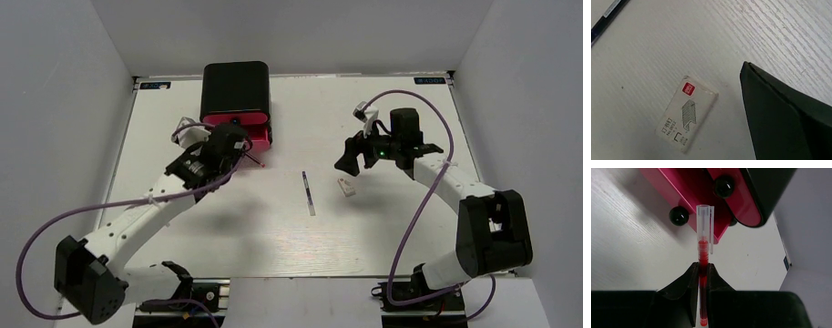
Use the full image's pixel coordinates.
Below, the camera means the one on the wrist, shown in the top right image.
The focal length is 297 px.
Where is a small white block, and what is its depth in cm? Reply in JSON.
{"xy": [687, 113], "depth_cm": 23.8}
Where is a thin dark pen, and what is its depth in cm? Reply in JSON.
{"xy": [609, 14], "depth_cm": 27.6}
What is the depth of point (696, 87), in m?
0.240
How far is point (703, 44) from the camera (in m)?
0.258
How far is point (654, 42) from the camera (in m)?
0.269
